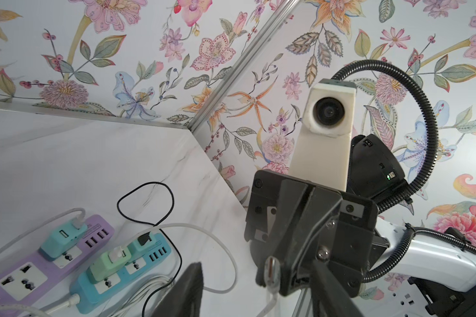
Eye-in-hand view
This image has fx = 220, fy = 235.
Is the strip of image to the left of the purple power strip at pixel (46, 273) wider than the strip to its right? no
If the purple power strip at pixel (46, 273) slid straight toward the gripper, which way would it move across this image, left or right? right
